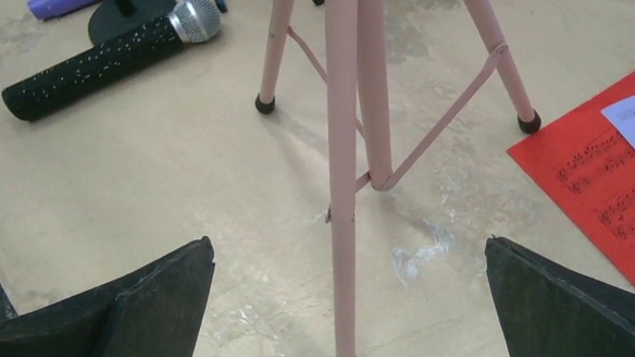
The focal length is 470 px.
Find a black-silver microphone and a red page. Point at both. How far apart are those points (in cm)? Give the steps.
Black-silver microphone: pixel (141, 47), depth ≈ 50.4 cm
Red page: pixel (580, 160), depth ≈ 41.7 cm
Gap across the image ≈ 44.4 cm
Depth gap = 50.4 - 41.7 = 8.7 cm
Total distance = √(gap across the image² + depth gap²) = √(44.4² + 8.7²) = 45.2 cm
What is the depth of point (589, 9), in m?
0.52
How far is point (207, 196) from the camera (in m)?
0.43
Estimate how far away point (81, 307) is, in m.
0.09
